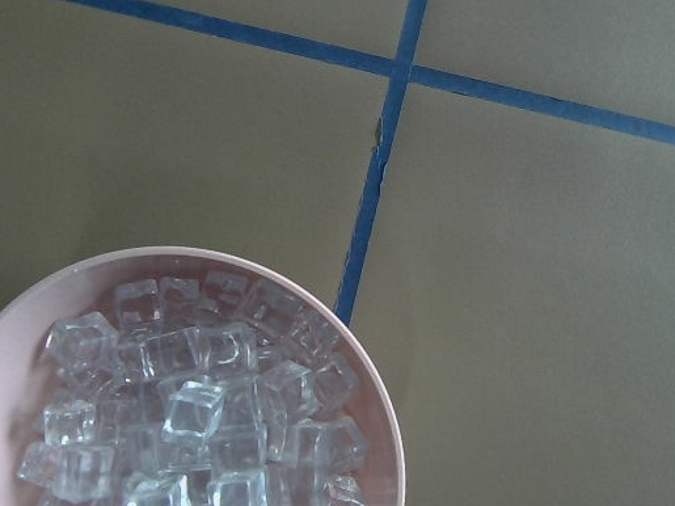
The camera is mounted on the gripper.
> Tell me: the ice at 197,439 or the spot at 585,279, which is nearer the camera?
The ice at 197,439 is nearer.
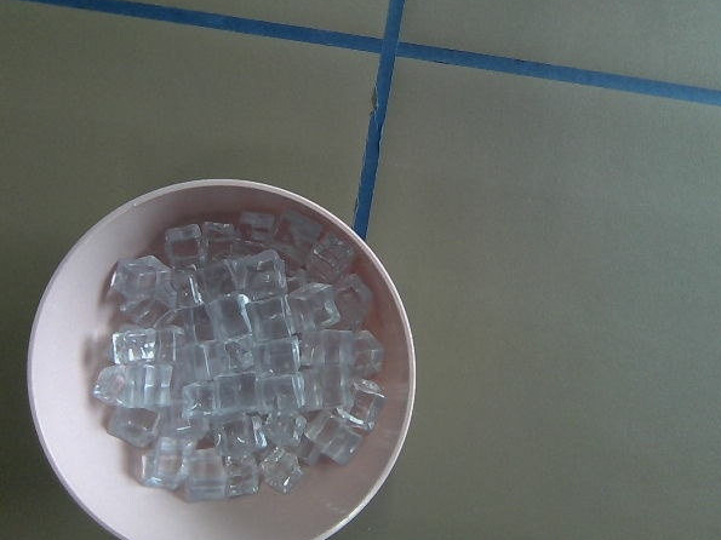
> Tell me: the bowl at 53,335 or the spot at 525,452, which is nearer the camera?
The bowl at 53,335 is nearer.
